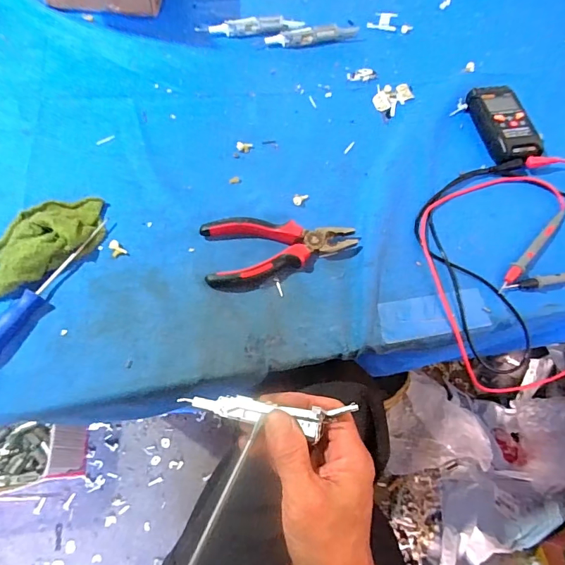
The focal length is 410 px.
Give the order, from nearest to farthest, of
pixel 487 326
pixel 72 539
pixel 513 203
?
pixel 487 326 < pixel 513 203 < pixel 72 539

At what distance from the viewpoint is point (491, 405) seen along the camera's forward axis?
97.4 cm

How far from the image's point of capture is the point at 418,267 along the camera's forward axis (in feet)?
1.424

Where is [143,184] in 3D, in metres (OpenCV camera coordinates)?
(-0.157, -0.111, 0.465)

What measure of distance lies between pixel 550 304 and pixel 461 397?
0.570 meters

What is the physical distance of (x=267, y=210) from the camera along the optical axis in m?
0.452

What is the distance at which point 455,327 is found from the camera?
0.412 meters

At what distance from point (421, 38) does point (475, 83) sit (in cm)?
10.7

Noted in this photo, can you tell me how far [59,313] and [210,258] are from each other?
0.152 metres

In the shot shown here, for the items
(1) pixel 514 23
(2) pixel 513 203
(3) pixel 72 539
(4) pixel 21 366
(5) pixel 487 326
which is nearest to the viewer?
(4) pixel 21 366

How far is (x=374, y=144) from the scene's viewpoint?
1.657ft

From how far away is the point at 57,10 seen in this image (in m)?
0.576

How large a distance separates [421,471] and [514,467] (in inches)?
8.52

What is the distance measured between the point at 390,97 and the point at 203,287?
35.5cm

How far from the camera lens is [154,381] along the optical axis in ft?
1.238

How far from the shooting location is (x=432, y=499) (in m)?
0.886

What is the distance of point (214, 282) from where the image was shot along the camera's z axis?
411mm

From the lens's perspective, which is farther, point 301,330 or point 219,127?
point 219,127

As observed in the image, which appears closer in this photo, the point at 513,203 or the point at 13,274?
the point at 13,274

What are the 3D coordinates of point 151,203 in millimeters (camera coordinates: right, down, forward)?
(-144, -86, 452)

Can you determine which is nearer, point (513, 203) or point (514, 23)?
point (513, 203)

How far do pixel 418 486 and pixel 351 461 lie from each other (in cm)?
73.2

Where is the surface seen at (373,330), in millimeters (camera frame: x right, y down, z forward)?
(89, 47, 400)
